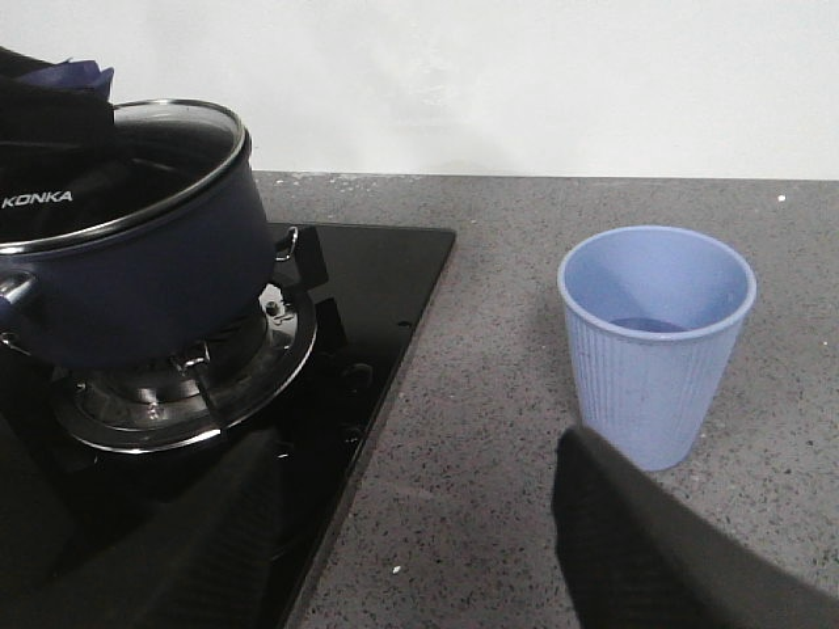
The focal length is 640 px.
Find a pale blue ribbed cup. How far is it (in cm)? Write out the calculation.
Pixel: (656, 341)
Endpoints: (563, 305), (723, 373)
Span in pixels = sqrt((723 - 563)**2 + (373 - 305)**2) = 174 px
Physical span ~ 7.8 cm
Distance = focal length * physical span / span in pixels = 640 * 7.8 / 174 = 28.7 cm
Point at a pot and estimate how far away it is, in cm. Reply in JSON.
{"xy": [125, 269], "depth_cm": 31.2}
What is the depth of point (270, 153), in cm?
63.8
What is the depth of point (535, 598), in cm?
29.2
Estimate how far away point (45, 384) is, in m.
0.435
